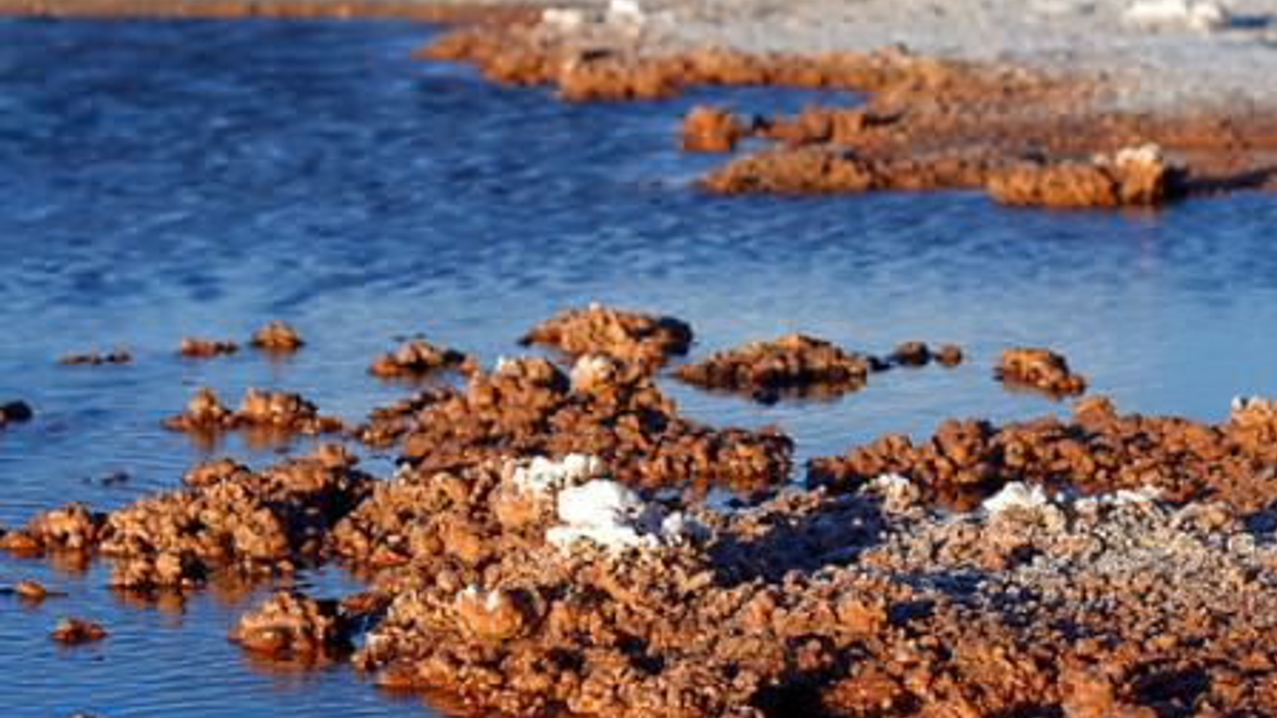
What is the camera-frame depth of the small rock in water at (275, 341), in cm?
2418.8
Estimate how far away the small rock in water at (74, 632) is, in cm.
1632.8
